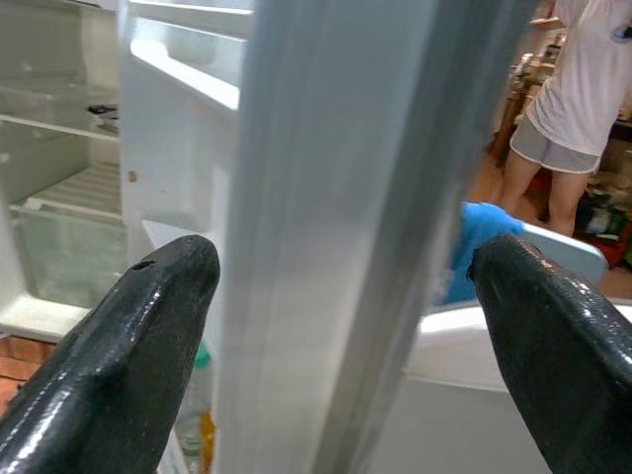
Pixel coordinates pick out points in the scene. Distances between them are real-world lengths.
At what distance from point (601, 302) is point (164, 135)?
1.678 feet

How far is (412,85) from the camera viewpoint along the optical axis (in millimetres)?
178

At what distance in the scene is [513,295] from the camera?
84mm

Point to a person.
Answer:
(573, 109)

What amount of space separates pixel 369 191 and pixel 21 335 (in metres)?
0.93

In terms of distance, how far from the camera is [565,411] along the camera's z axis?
6.8 cm

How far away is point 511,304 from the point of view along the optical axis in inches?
3.33

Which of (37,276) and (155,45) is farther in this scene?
(37,276)

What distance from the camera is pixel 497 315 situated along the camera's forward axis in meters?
0.09

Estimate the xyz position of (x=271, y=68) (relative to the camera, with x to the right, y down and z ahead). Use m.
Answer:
(-0.018, -0.066, 0.161)

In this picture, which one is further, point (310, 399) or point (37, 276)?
point (37, 276)

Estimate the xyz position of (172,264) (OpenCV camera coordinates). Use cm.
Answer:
(-2.9, 0.6, 8.0)

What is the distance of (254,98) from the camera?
0.17 m

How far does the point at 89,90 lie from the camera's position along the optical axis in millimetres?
853

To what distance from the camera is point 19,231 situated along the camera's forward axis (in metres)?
0.83

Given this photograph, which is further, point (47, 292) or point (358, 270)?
point (47, 292)

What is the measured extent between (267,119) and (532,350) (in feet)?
0.44

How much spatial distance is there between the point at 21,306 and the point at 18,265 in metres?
0.09
